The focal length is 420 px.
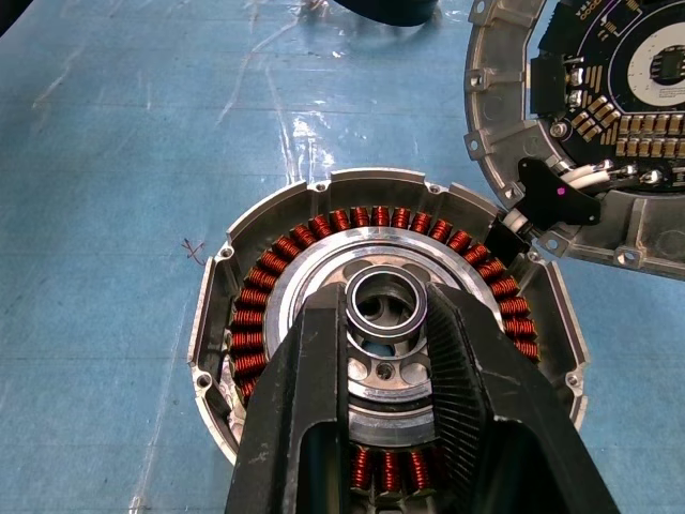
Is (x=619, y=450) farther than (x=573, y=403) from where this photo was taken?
Yes

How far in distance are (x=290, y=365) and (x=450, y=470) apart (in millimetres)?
37

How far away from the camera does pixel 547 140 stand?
4.27 inches

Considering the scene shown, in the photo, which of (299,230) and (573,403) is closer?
(573,403)

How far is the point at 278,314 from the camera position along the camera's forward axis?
0.11 meters

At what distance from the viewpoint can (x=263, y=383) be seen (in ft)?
0.22

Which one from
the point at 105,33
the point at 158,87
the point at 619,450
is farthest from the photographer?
the point at 105,33

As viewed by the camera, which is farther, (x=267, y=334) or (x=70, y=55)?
(x=70, y=55)

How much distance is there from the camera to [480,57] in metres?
0.11

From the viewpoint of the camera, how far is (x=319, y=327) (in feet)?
0.25

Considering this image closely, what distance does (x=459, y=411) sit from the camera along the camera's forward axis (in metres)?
0.07

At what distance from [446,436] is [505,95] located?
0.09 m

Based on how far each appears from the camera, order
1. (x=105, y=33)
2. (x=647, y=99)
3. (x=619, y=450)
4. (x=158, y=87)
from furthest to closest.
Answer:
(x=105, y=33)
(x=158, y=87)
(x=619, y=450)
(x=647, y=99)

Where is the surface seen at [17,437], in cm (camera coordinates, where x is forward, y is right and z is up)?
(11.5, -8.8, -4.9)

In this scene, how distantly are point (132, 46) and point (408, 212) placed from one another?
18.4 centimetres

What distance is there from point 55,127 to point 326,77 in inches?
4.96

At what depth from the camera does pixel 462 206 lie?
12.9 centimetres

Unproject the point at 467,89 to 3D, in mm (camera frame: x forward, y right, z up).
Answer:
(116, 36, 47)

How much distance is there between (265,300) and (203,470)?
49 mm

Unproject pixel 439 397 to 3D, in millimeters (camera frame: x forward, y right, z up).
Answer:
(88, 21, -29)

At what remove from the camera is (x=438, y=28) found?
0.783 feet

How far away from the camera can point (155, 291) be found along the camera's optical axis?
141 millimetres

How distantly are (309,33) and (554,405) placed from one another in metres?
0.23
